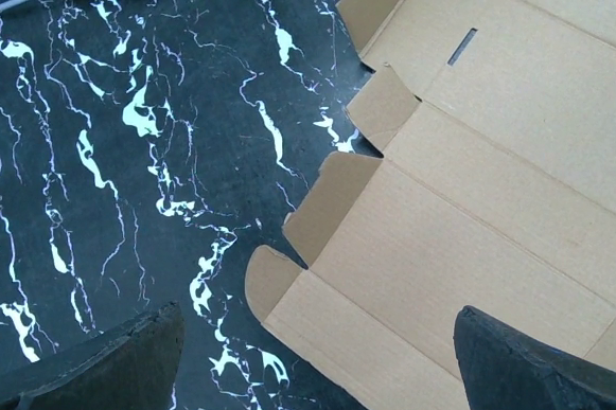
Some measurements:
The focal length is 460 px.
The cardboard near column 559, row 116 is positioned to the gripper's right.
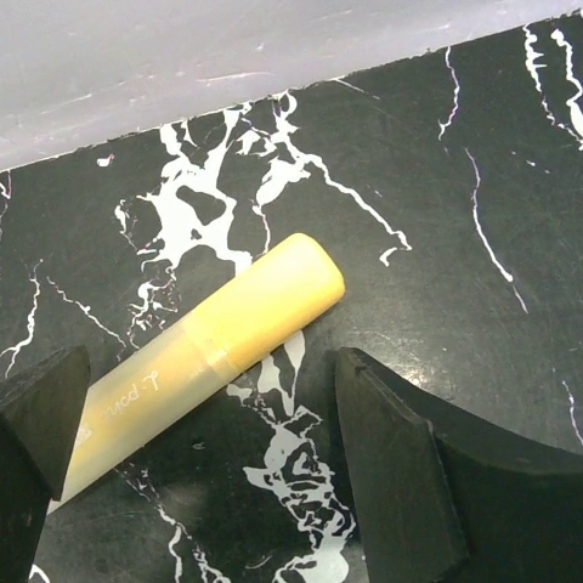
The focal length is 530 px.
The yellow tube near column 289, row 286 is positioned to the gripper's right.
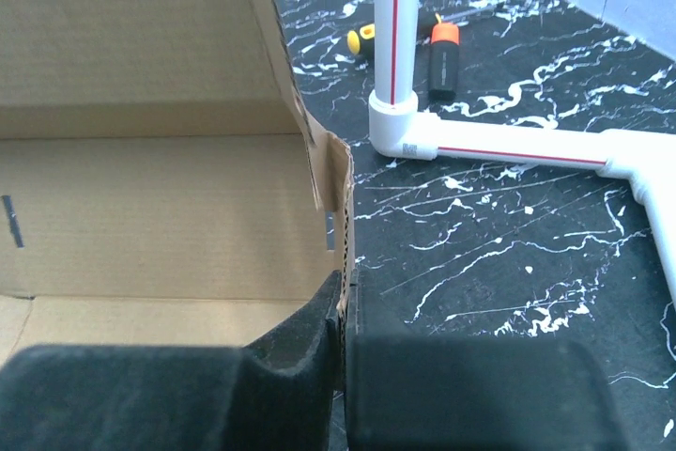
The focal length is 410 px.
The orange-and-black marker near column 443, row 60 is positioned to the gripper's right.
